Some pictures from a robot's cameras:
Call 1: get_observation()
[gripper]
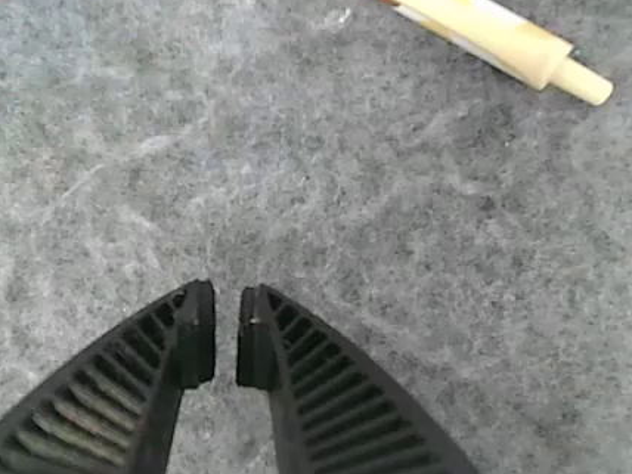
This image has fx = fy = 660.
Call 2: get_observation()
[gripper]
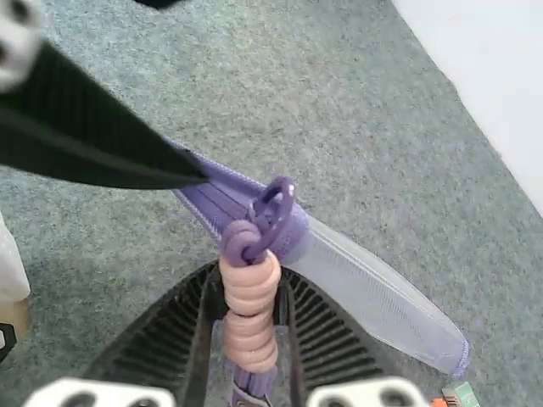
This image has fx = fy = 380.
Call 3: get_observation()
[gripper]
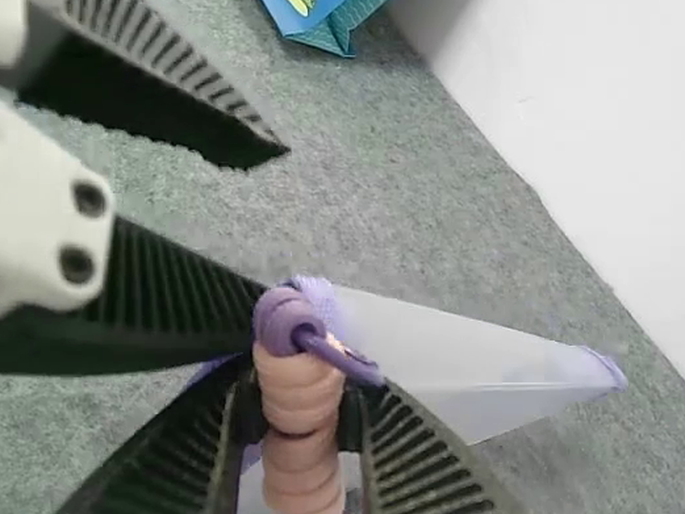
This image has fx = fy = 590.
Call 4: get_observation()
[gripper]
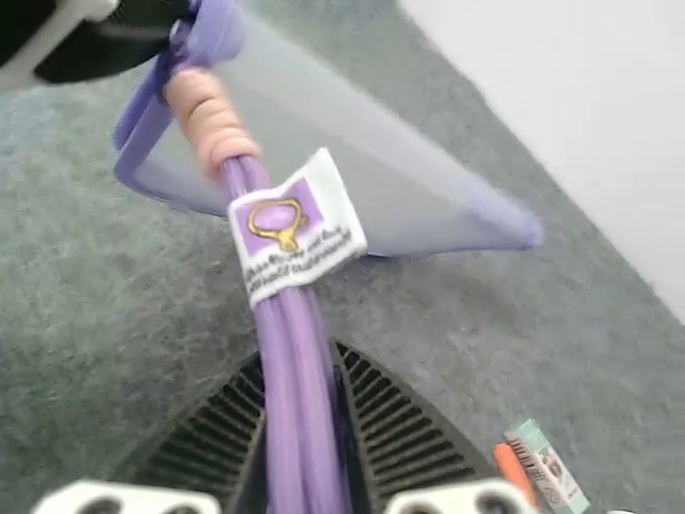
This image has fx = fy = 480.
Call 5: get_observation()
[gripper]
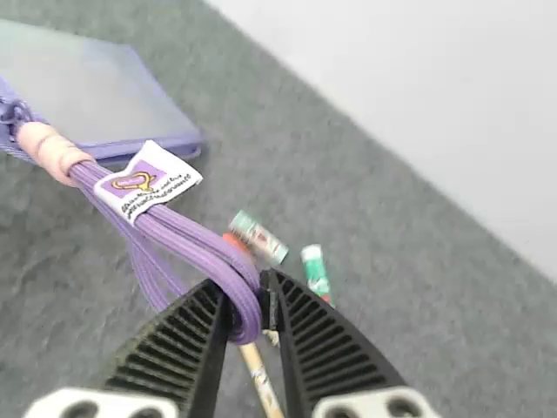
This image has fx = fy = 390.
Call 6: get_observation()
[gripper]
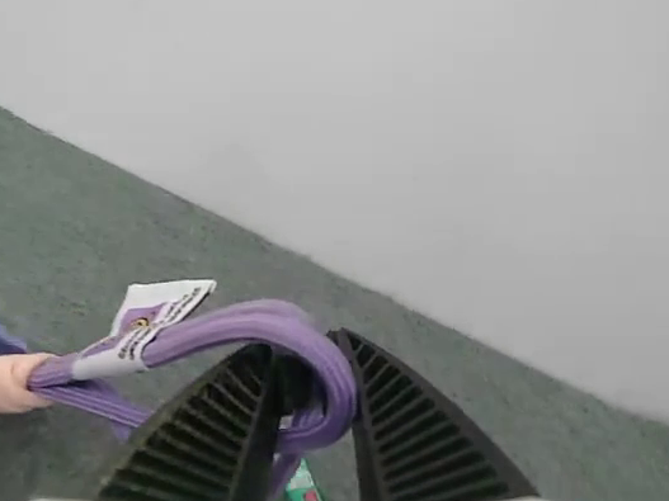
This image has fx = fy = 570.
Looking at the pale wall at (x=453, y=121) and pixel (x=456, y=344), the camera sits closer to the pale wall at (x=453, y=121).
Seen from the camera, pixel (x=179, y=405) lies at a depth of 3.9 in.
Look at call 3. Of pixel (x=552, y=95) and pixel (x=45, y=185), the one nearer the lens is pixel (x=45, y=185).
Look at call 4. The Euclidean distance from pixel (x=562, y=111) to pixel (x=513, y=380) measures 11.1 in.
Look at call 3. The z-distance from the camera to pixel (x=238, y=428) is 4.2 in.
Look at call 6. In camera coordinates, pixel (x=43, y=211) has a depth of 19.7 in.
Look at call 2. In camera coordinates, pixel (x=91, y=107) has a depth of 3.5 in.
